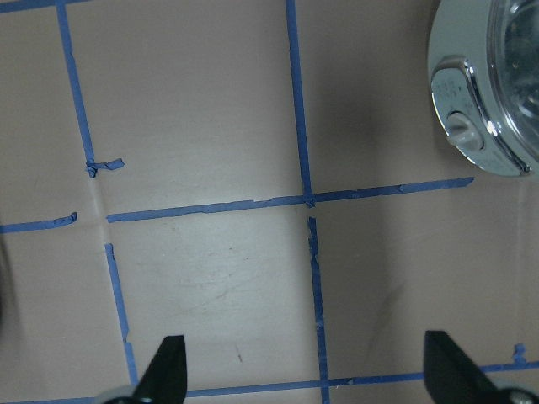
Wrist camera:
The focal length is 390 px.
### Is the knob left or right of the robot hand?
Right, judging by the image.

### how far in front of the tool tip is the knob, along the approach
192 mm or so.

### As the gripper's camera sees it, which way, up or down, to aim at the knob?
It has to go up to point at the knob.

